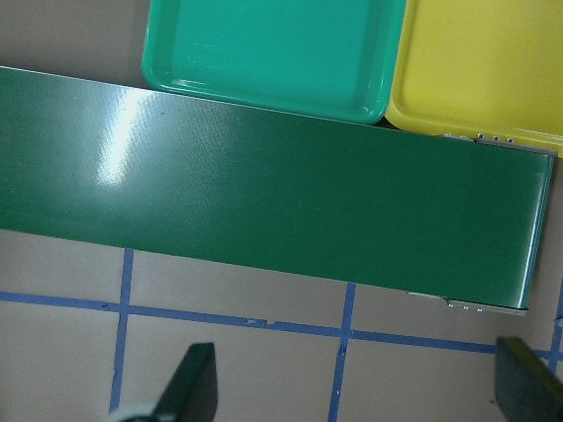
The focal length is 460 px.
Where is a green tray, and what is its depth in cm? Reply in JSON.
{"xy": [291, 31], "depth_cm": 48.4}
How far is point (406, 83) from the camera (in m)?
0.491
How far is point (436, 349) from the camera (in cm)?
51.3
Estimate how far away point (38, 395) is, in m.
0.510
